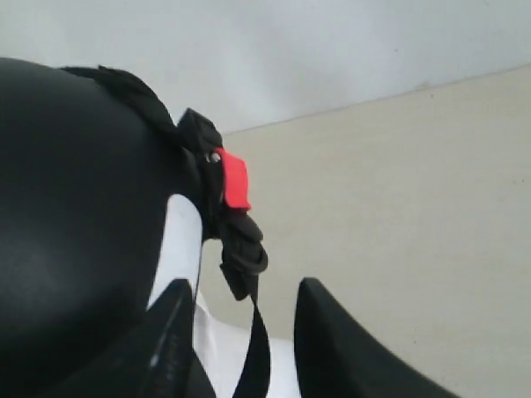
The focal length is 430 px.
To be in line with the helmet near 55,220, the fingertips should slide 51 mm left.
